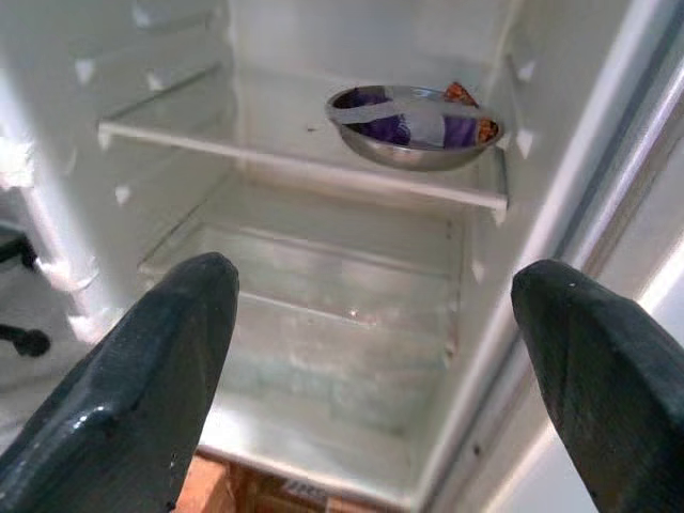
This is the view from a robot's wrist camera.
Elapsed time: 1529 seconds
- From the camera, how far is the steel bowl @ 416,127?
- around 0.373 metres
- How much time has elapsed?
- 1529 seconds have elapsed.
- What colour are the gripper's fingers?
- Black
- Give the 3D distance separating the point at 185,21 and the steel bowl @ 416,127.
- around 0.303 metres
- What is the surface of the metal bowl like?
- Smooth and shiny
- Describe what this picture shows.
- A gripper with two dark fingers is in front of an open, mostly empty white fridge with a metal bowl holding a purple packet on its shelf.
